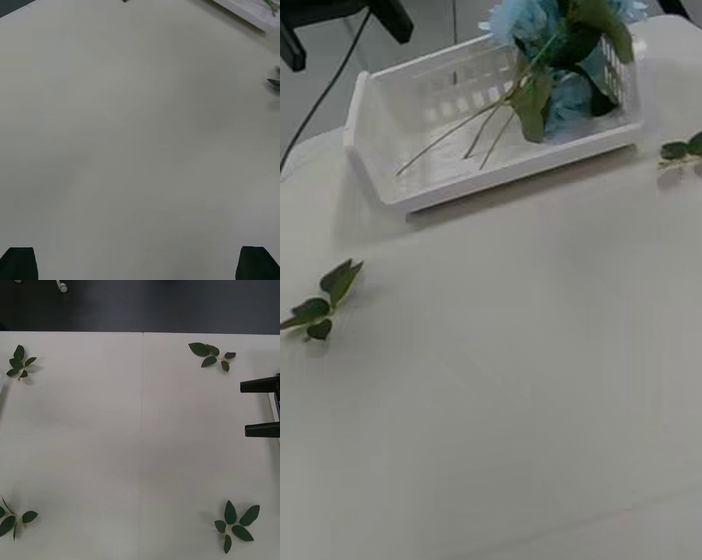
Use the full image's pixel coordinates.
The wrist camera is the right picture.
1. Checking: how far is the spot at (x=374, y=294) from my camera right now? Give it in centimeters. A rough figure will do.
around 69 cm
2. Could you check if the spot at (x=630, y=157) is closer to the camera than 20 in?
no
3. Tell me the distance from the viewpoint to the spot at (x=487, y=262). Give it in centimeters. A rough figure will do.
around 67 cm
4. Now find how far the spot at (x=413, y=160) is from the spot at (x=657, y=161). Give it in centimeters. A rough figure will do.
around 35 cm
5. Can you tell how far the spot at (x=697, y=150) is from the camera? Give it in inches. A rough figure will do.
around 28 in
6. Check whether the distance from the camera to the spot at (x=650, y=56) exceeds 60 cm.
yes
